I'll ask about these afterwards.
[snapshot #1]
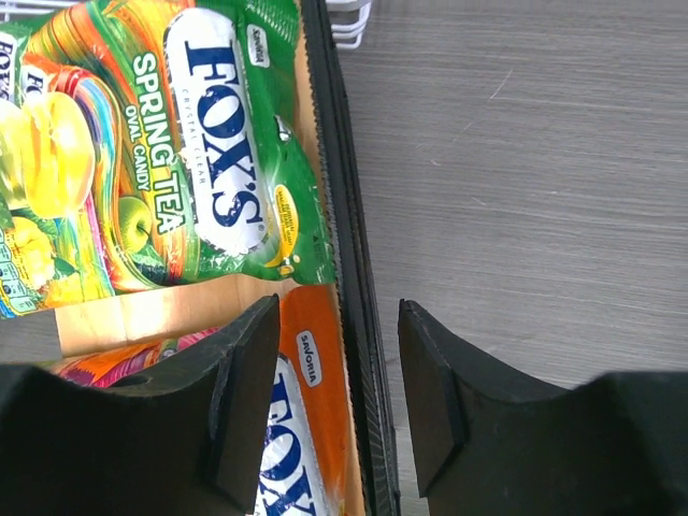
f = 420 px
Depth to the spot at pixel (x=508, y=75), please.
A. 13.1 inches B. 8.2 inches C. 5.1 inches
A

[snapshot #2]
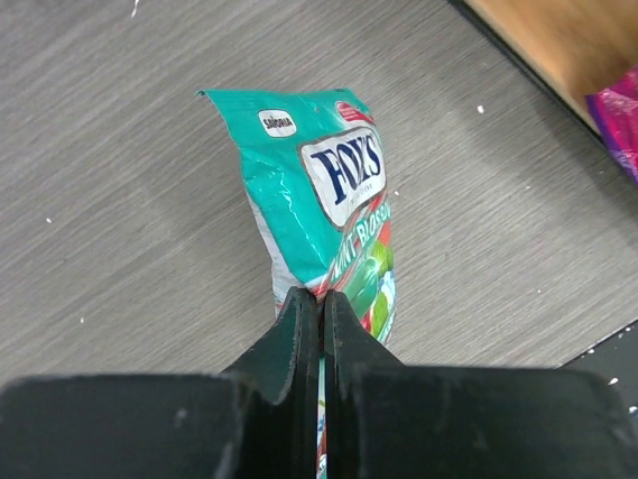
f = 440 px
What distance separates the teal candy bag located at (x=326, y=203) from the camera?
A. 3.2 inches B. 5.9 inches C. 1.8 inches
B

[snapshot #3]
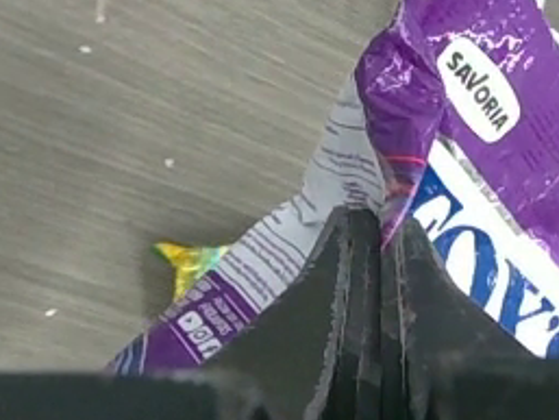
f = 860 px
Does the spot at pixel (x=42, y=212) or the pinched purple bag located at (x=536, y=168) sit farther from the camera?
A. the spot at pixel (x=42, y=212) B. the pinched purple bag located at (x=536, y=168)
A

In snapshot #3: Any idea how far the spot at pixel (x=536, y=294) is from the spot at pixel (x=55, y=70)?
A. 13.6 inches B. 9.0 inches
B

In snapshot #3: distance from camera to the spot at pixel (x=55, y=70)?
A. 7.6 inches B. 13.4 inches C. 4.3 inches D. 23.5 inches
B

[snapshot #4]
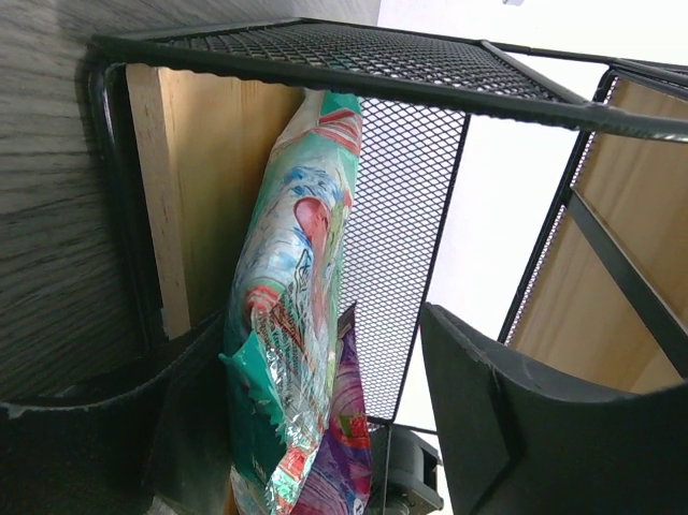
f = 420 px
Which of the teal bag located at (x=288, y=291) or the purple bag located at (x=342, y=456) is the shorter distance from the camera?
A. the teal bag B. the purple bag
A

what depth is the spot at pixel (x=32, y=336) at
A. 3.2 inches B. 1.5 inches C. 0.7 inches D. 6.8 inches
A

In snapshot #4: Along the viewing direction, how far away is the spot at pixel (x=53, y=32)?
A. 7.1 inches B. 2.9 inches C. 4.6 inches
B

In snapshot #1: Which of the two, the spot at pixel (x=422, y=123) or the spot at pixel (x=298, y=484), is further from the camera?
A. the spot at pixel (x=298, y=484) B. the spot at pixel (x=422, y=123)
B

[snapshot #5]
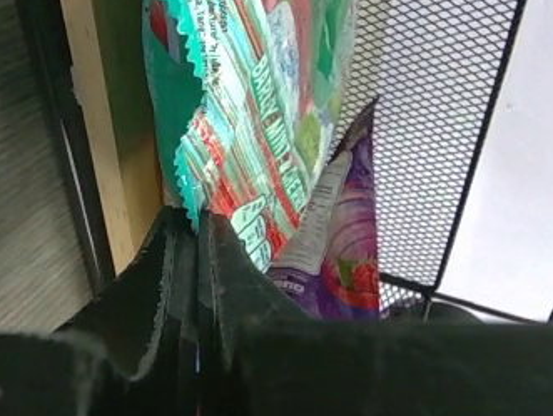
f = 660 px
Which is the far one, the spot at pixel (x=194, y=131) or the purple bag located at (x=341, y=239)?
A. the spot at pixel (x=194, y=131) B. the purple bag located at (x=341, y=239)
B

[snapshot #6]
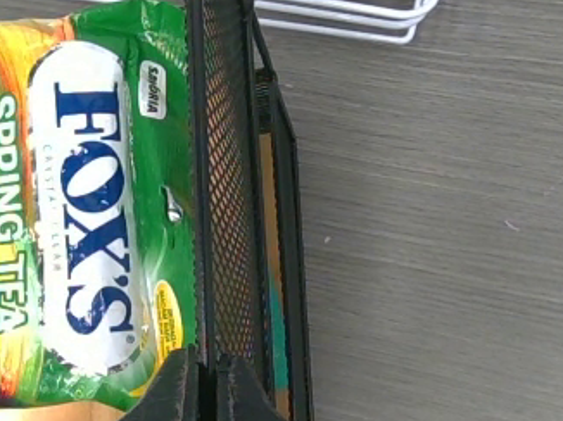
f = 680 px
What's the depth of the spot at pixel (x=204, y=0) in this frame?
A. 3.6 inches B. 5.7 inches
B

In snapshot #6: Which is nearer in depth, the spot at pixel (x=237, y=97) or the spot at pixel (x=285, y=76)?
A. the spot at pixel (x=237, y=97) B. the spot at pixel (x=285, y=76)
A

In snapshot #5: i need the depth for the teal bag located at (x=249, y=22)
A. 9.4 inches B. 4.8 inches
B

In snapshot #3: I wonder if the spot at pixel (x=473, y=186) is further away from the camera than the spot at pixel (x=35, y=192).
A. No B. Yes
A

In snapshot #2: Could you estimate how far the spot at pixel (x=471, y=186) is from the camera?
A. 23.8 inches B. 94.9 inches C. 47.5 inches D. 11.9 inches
D

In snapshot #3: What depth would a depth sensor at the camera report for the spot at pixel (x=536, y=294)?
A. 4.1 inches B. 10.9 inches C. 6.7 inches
C

